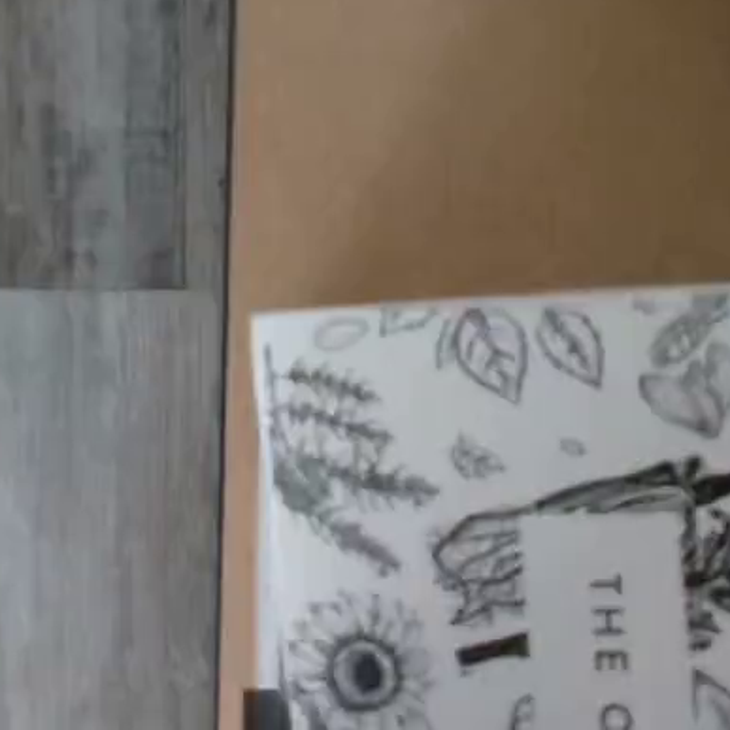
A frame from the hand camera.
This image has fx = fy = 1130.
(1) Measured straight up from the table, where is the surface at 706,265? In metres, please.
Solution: 0.000
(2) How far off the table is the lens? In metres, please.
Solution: 0.304
